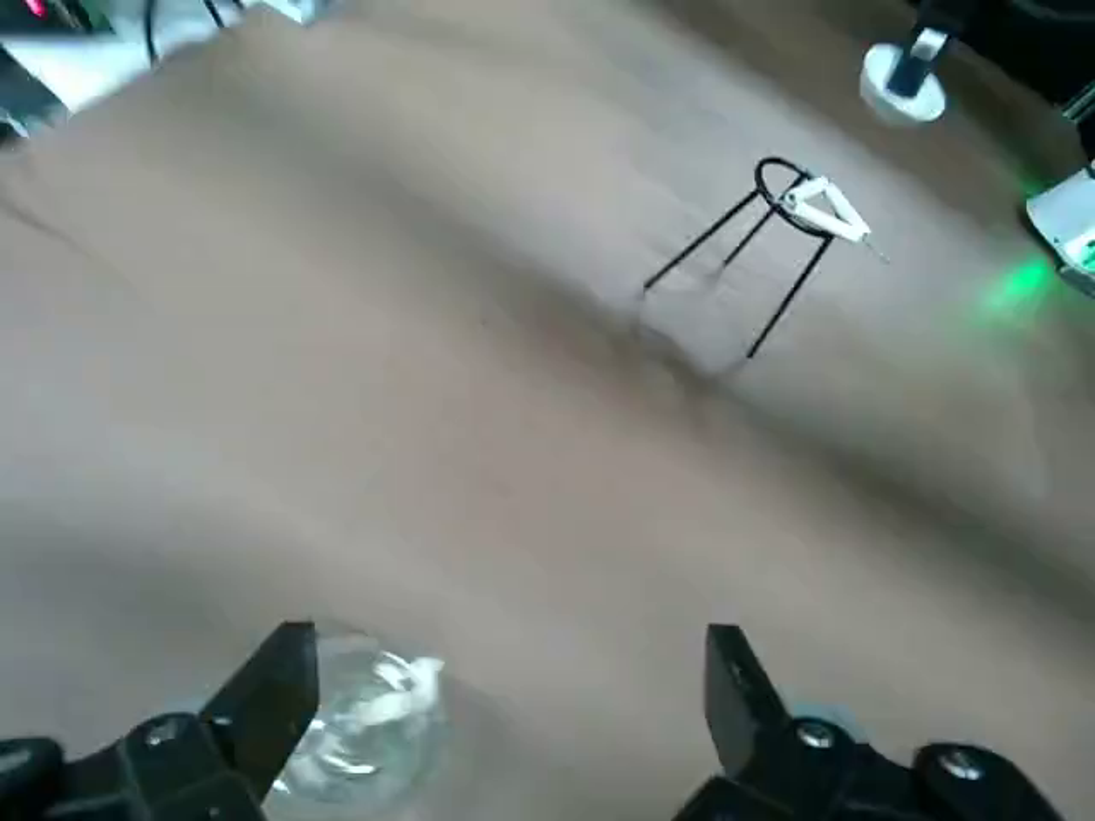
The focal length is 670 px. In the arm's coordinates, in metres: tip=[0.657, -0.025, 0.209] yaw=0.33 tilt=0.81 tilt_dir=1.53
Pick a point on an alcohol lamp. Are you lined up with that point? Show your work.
Alcohol lamp: at (368, 719)
Where the gripper would land, going straight down: (382, 758)
Error right in the picture ≈ -0.009 m
Error up in the picture ≈ 0.017 m
Picture right, in the arm's axes = (cos(yaw), sin(yaw)) = (cos(0.33), sin(0.33)) = (0.946, 0.324)
Picture up, in the arm's axes = (-sin(yaw), cos(yaw)) = (-0.324, 0.946)
Move = error right × picture right + error up × picture up = -0.009 × (0.946, 0.324) + 0.017 × (-0.324, 0.946) = (-0.014, 0.013) m
Goal = tip + move = (0.657, -0.025) + (-0.014, 0.013) = (0.643, -0.012) m
Distance to move = √((-0.014)² + 0.013²) = 0.019 m
Lined up (within 0.02 m)? 0.019 < 0.02, so yes
